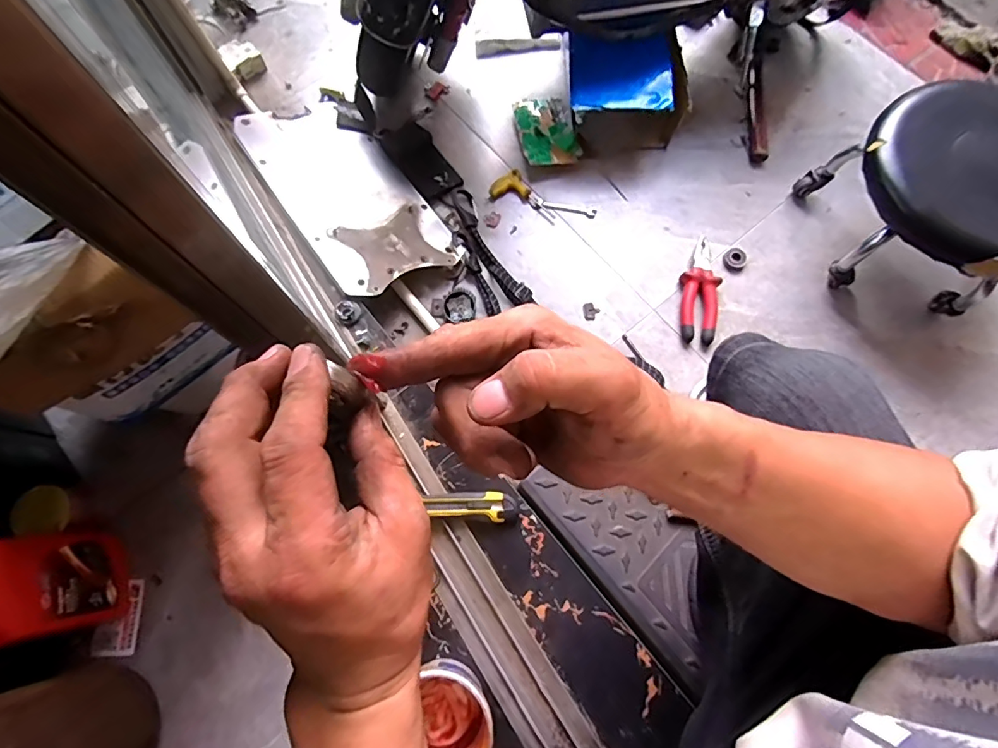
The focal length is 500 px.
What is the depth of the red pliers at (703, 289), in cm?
84.8
